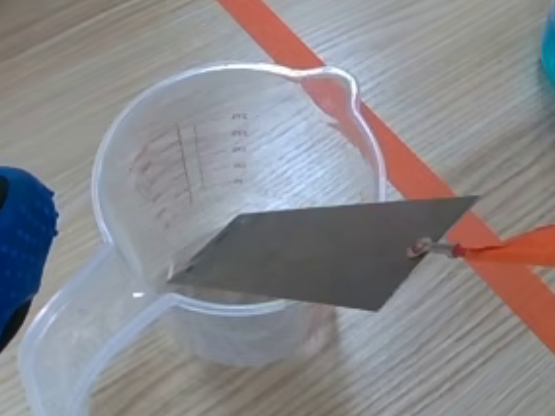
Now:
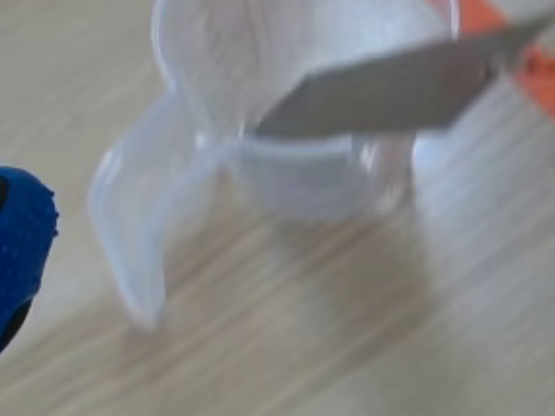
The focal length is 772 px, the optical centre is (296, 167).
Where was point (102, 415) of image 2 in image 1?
out of view
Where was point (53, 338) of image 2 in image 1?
out of view
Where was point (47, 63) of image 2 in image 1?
out of view
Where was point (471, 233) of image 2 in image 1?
[393, 378]
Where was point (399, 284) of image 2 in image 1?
out of view
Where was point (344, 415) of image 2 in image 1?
out of view
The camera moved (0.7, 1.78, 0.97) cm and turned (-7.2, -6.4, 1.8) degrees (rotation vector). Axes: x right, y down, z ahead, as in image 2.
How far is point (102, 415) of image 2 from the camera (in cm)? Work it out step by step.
In image 1: out of view, so can't triangulate
Depth ≈ 26.7 cm
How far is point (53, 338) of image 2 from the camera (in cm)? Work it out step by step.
In image 1: out of view, so can't triangulate
Depth ≈ 28.2 cm
